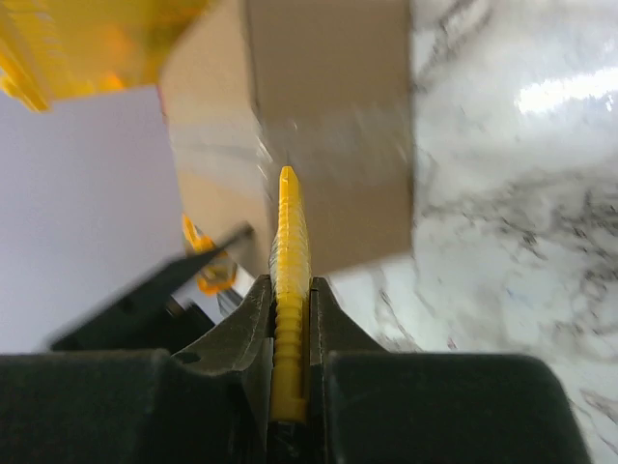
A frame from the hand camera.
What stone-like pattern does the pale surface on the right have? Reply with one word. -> Marble
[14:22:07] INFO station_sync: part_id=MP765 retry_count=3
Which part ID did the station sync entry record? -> The station sync entry recorded part ID MP765.
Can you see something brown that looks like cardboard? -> Yes, there is a brown cardboard-like object near the top middle of the view.
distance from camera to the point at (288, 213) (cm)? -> Around 14.6 cm.
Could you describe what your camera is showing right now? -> A brown, box-like object sits on a white surface with grey veins, and black gripper parts fill the bottom of the view with a bright yellow strip between them. Blurry yellow shapes appear at the top left and left, next to a plain lavender-grey area.
